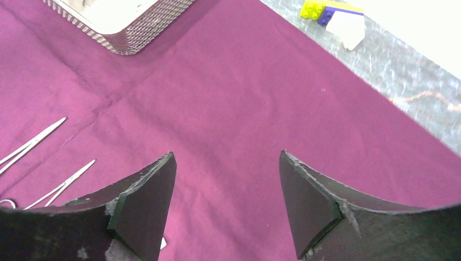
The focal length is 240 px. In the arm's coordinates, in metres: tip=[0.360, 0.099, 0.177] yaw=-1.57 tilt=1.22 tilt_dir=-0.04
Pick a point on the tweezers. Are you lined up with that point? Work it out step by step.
Tweezers: at (21, 151)
Going straight down, the gripper lands at: (214, 185)
Offset right in the image ≈ -0.246 m
Offset up in the image ≈ 0.038 m
Image right, in the arm's axes = (cos(yaw), sin(yaw)) = (cos(-1.57), sin(-1.57)) = (0.001, -1.000)
Image up, in the arm's axes = (-sin(yaw), cos(yaw)) = (1.000, 0.001)
Move = offset right × image right + offset up × image up = -0.246 × (0.001, -1.000) + 0.038 × (1.000, 0.001) = (0.038, 0.246) m
Target = tip + move = (0.360, 0.099) + (0.038, 0.246) = (0.398, 0.345) m
Length of the move = √(0.038² + 0.246²) = 0.249 m
Lined up (within 0.02 m)? 0.249 ≥ 0.02, so no
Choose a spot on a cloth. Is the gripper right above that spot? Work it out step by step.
Cloth: at (232, 92)
Going straight down, the gripper lands at: (214, 185)
Offset right in the image ≈ 0.024 m
Offset up in the image ≈ 0.134 m
Image right, in the arm's axes = (cos(yaw), sin(yaw)) = (cos(-1.57), sin(-1.57)) = (0.001, -1.000)
Image up, in the arm's axes = (-sin(yaw), cos(yaw)) = (1.000, 0.001)
Move = offset right × image right + offset up × image up = 0.024 × (0.001, -1.000) + 0.134 × (1.000, 0.001) = (0.134, -0.024) m
Target = tip + move = (0.360, 0.099) + (0.134, -0.024) = (0.494, 0.075) m
Length of the move = √(0.134² + (-0.024)²) = 0.136 m
Lined up (within 0.02 m)? 0.136 ≥ 0.02, so no
